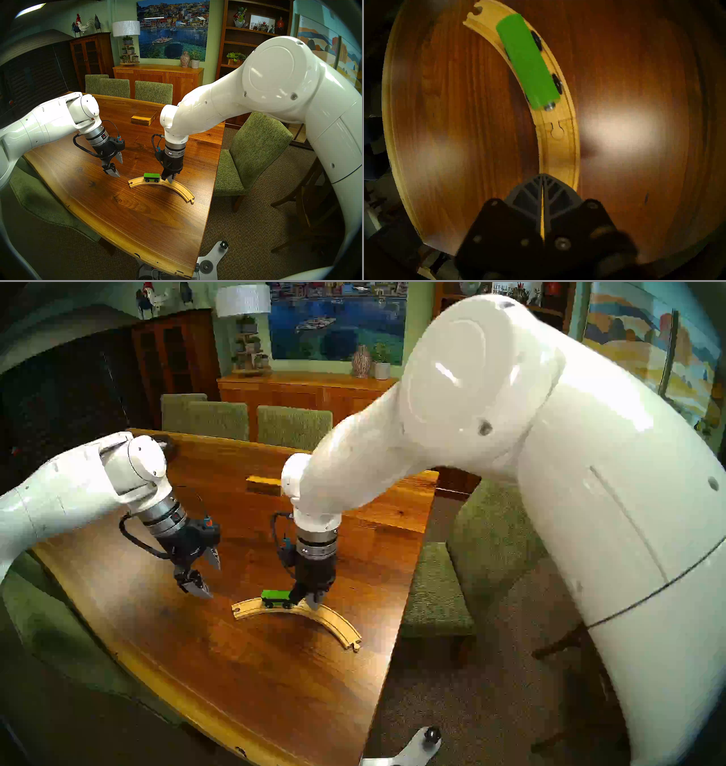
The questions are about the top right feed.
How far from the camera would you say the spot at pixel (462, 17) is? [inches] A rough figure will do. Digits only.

5

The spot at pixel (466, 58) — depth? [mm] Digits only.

142

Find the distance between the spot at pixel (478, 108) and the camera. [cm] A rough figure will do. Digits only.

15

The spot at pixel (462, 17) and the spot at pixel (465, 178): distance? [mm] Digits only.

203

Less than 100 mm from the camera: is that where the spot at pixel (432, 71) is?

no

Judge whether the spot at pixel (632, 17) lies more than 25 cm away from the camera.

no

